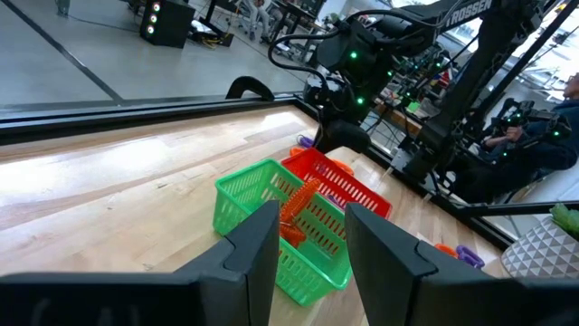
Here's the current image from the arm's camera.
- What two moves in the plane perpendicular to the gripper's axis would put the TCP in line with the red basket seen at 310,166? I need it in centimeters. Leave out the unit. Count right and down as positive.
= (1.8, 10.3)
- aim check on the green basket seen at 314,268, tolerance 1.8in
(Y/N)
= N
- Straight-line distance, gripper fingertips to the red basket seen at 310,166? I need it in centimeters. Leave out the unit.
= 35.6
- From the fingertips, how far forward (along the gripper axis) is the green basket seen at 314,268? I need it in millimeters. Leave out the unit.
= 108
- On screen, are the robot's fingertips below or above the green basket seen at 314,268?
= above
